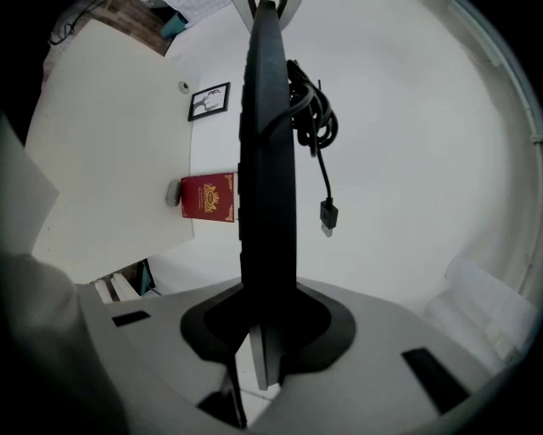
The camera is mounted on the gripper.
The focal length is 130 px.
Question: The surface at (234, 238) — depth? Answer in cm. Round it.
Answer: The depth is 52 centimetres.

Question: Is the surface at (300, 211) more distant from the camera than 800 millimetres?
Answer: No

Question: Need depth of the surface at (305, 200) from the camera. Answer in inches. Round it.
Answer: Around 16 inches.

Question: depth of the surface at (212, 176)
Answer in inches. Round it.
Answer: Approximately 17 inches.

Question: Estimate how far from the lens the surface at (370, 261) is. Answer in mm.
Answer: Around 387 millimetres.

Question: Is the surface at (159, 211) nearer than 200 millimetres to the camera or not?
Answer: No

